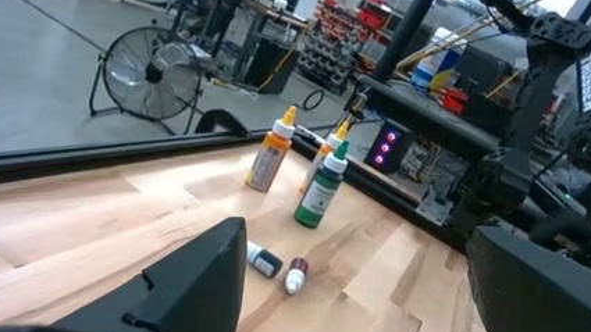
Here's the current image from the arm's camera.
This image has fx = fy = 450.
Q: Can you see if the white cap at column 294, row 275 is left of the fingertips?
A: yes
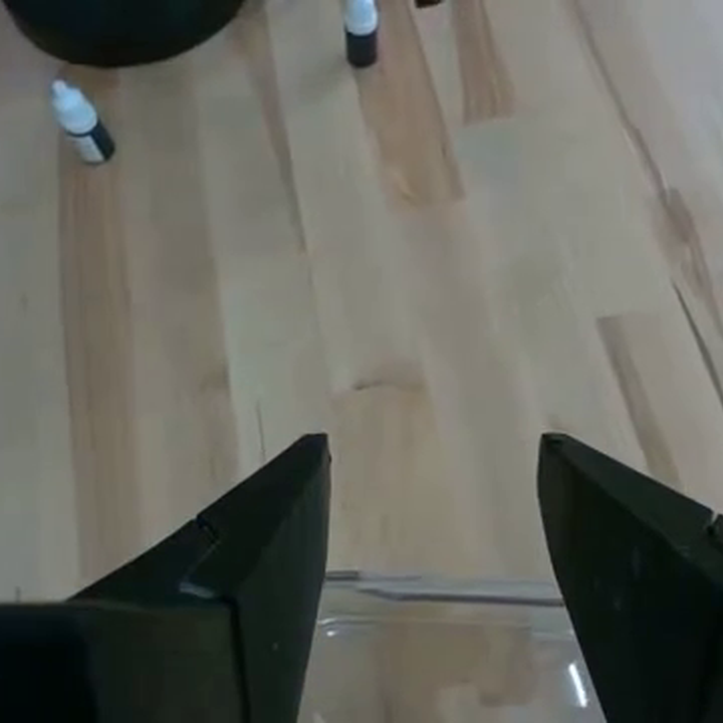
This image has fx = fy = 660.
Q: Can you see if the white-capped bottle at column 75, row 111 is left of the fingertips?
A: yes
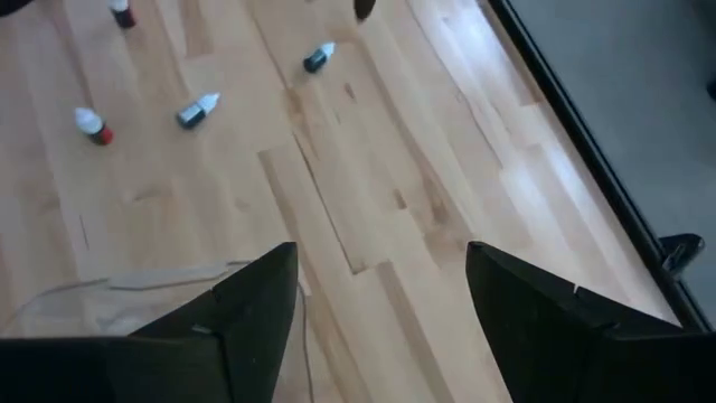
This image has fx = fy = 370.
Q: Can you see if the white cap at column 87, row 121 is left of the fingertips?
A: yes
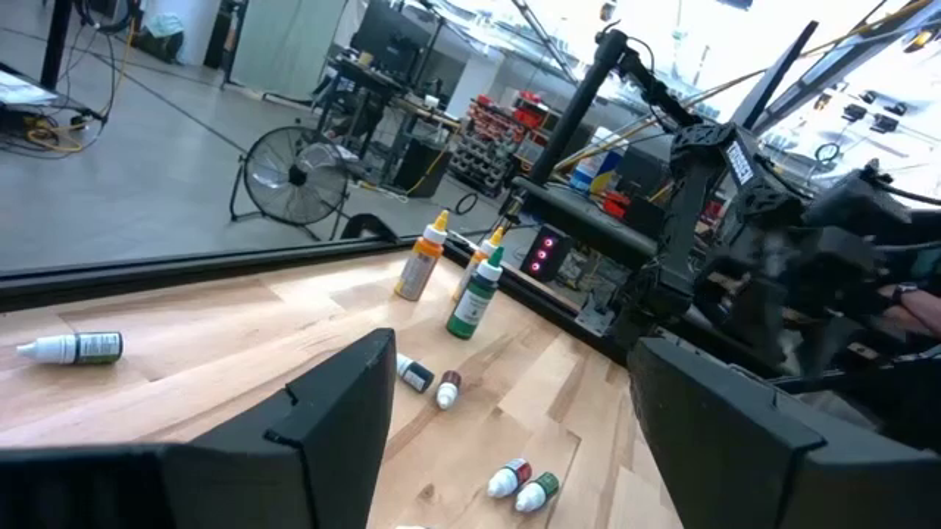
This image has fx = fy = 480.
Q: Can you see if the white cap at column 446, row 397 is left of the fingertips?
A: yes
